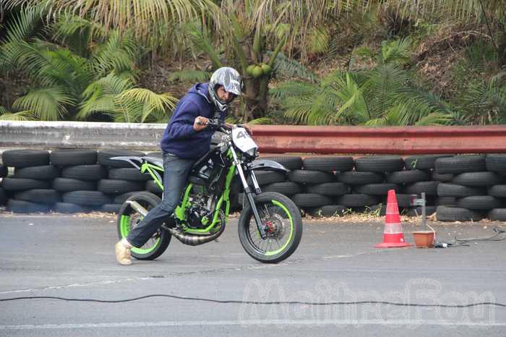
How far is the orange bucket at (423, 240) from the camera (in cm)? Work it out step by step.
Opposite edges: (413, 238), (435, 238)
Real size ≈ 22.9 cm
Size in the image = 435 − 413 = 22 px
Focal length ≈ 1810 px
Depth = focal length × real size / size in the image = 1810 × 22.9 / 22 = 1884.0 cm
